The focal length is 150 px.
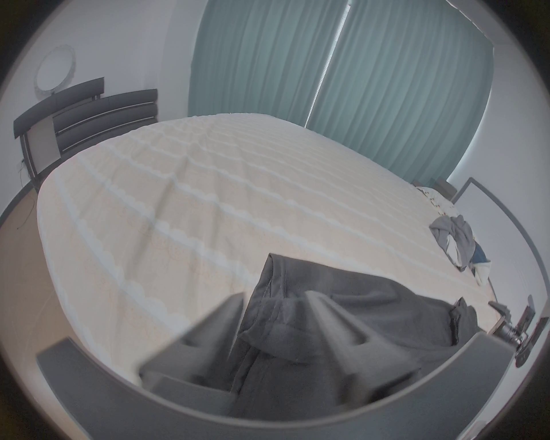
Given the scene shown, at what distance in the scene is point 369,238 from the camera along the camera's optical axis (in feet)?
0.833

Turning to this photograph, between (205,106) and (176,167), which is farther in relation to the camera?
(205,106)

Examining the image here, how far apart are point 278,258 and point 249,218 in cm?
7.4

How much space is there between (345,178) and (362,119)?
1.251 m

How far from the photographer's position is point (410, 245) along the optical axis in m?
0.285

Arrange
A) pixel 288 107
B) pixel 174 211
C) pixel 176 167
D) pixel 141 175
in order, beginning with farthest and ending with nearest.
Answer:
pixel 288 107
pixel 176 167
pixel 141 175
pixel 174 211

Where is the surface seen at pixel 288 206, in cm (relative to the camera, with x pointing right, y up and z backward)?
(2.4, 2.3, -25.2)

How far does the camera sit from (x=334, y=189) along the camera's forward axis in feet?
1.156

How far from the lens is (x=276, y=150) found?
1.423 feet

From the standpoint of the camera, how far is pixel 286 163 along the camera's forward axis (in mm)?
377

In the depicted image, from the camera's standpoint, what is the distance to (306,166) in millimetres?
405

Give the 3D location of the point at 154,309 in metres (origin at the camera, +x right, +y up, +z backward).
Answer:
(-0.106, -0.079, -0.097)

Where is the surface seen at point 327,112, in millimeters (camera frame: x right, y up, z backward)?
(521, 1055, -1212)

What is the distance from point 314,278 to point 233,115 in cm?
91.9

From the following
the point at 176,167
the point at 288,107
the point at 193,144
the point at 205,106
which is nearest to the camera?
the point at 176,167

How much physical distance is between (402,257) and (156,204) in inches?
17.75

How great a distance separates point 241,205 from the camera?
221 mm

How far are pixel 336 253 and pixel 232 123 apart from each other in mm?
651

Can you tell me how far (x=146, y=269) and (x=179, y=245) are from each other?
44mm

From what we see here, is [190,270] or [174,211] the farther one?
[174,211]

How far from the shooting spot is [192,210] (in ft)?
0.617

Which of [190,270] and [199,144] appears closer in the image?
[190,270]

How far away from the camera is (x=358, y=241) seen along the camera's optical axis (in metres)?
0.240
